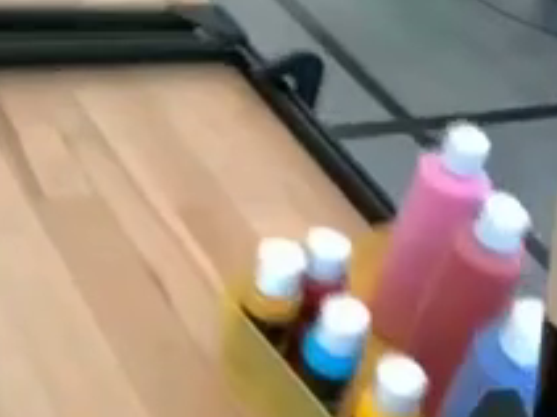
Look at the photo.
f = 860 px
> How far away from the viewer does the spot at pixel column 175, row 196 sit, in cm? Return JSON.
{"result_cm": 69.4}
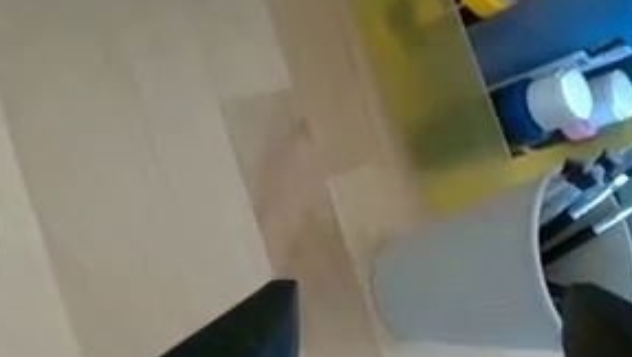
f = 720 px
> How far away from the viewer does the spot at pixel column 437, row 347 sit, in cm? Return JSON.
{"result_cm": 38.4}
